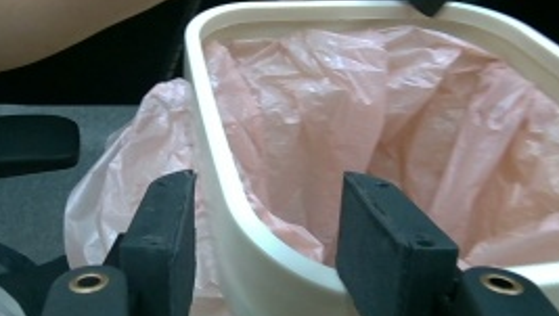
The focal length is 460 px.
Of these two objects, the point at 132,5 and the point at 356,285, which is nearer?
the point at 356,285

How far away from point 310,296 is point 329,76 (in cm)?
16.1

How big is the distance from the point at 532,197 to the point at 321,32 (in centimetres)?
12.9

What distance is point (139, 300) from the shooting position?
6.9 centimetres

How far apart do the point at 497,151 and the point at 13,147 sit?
18.11 inches

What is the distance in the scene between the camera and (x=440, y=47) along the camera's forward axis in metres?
0.245

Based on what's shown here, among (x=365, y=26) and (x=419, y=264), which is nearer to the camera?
(x=419, y=264)

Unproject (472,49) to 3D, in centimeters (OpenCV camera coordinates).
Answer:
(9.8, -5.6, 24.9)

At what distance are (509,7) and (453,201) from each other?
157.3cm

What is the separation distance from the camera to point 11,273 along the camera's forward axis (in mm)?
515

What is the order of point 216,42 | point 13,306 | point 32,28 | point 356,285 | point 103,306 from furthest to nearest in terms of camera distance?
point 13,306 > point 32,28 > point 216,42 > point 356,285 > point 103,306

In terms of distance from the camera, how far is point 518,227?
0.223 meters

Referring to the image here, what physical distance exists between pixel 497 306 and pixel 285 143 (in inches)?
7.06

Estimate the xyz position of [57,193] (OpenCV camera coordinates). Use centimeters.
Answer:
(-67.1, 10.6, 130.5)

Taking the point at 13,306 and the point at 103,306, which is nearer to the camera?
the point at 103,306

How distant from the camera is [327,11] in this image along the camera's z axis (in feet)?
0.802

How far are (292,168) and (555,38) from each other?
1.676m

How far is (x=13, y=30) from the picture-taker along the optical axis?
13.33 inches

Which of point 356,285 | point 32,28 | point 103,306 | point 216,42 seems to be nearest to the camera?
point 103,306

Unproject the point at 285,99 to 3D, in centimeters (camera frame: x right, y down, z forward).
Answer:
(0.2, -3.0, 23.5)

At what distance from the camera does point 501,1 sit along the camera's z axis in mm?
1567

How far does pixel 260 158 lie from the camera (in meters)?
0.229

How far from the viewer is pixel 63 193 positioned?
4.292 ft
